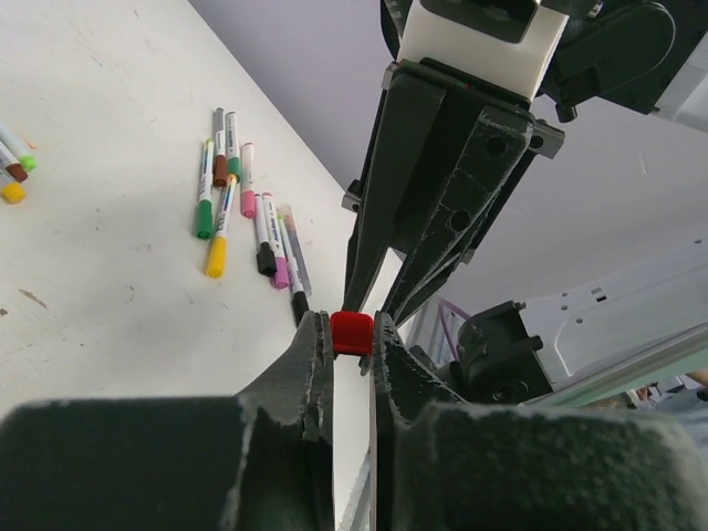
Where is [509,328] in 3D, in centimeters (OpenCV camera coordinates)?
(14.0, 5.2, 39.1)

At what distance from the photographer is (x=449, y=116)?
0.171 m

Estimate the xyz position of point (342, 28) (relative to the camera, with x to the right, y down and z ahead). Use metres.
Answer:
(-0.018, -0.353, 0.630)

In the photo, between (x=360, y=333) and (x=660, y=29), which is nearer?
(x=360, y=333)

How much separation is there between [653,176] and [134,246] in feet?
2.078

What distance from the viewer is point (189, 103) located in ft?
1.542

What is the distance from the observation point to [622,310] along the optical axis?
35.0 centimetres

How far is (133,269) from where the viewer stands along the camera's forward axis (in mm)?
288

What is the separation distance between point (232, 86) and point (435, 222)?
50.2 centimetres

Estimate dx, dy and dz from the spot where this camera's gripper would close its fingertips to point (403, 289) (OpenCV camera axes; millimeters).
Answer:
(21, -10, 38)

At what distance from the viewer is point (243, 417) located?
4.0 cm

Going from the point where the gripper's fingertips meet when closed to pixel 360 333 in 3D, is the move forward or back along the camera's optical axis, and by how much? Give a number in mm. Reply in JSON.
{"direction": "back", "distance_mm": 23}

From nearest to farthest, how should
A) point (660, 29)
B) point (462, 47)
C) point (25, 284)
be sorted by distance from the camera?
point (462, 47) < point (660, 29) < point (25, 284)

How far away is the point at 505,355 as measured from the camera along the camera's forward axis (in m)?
0.371

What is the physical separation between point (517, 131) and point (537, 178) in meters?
0.513

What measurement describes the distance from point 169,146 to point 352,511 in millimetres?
346

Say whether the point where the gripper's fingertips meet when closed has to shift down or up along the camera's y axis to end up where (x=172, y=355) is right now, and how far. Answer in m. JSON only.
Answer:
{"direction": "down", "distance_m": 0.036}

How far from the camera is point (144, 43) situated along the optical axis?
0.468m

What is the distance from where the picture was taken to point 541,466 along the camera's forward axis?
3.1cm

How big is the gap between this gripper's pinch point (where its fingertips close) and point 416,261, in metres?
0.049

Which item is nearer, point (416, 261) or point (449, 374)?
point (416, 261)

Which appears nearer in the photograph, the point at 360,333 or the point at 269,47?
the point at 360,333

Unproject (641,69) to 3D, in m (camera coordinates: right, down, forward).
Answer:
(0.147, -0.103, 0.219)

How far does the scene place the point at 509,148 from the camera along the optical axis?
0.536 ft

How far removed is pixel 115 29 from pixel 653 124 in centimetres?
65.0

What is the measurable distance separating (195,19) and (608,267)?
0.704 meters

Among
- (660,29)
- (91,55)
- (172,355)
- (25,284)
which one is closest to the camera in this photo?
(660,29)
